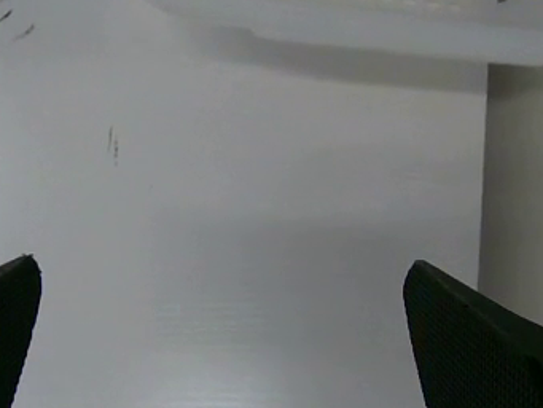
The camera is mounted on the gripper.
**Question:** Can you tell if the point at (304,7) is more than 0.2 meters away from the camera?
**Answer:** Yes.

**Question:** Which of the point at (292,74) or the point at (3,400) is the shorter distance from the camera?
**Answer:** point at (3,400)

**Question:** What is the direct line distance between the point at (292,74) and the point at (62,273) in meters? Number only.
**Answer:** 0.173

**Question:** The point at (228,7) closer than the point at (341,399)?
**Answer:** Yes.

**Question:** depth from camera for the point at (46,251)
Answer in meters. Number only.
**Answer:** 0.337

